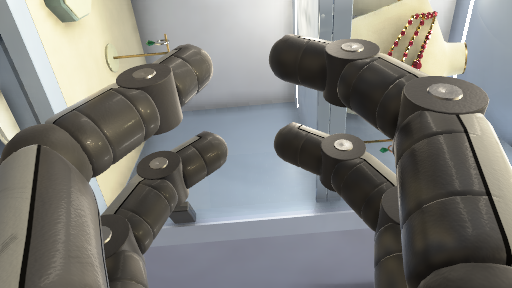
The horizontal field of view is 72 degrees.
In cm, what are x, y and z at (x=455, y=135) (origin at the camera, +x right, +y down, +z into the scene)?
(3.7, -0.2, 6.5)

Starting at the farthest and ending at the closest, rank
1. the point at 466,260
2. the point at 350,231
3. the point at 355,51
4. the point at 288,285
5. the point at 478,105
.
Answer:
the point at 288,285 > the point at 350,231 > the point at 355,51 > the point at 478,105 > the point at 466,260

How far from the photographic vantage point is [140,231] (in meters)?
0.107

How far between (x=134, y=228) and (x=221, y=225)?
425mm

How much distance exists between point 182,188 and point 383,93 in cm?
7.8

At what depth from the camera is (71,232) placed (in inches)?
2.24

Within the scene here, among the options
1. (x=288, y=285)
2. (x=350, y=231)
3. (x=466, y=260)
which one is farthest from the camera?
(x=288, y=285)

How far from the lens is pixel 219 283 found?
4.008 ft

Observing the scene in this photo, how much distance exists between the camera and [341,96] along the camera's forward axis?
0.102 metres

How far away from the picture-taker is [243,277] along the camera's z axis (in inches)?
47.63

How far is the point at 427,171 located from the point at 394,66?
0.131ft

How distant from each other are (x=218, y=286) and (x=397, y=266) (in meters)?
1.247

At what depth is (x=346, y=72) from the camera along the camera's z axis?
0.324ft

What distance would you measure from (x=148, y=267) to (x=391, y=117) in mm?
1222

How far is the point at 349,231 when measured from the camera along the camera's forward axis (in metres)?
1.113

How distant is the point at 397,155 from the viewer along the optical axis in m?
0.074

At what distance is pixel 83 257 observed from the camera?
2.14 inches

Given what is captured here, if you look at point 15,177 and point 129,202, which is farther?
point 129,202

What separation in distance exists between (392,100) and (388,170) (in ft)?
0.123

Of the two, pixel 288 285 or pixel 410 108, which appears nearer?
pixel 410 108

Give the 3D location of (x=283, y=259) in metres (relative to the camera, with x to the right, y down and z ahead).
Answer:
(0.092, 0.386, 1.170)

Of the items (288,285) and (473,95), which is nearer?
(473,95)

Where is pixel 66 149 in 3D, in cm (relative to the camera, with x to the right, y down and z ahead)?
(-4.2, 0.1, 7.8)
